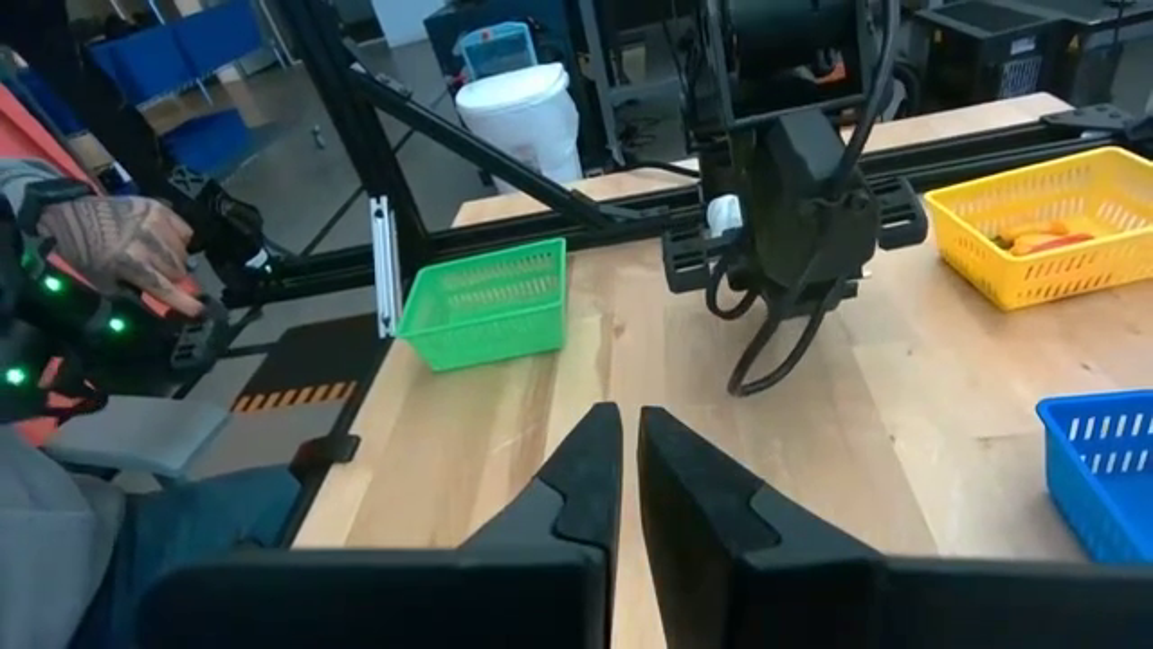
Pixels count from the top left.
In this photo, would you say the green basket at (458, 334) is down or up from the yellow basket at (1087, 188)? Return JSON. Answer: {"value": "down"}
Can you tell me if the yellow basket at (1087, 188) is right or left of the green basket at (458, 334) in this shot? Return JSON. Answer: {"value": "right"}
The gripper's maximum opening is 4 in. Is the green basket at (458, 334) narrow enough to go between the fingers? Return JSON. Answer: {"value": false}
